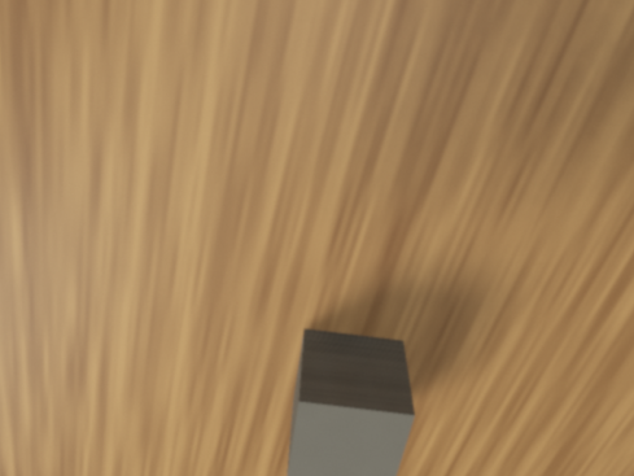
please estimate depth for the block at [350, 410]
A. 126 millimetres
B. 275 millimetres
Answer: A
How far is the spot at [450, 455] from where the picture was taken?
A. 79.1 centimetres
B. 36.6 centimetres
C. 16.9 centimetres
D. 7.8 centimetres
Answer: C
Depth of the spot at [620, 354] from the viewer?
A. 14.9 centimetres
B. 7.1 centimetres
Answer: A
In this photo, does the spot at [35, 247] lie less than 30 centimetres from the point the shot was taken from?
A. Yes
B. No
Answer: A
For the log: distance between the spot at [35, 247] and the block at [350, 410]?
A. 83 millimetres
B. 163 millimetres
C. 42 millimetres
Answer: A
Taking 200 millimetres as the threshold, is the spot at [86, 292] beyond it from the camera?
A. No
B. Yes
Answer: A
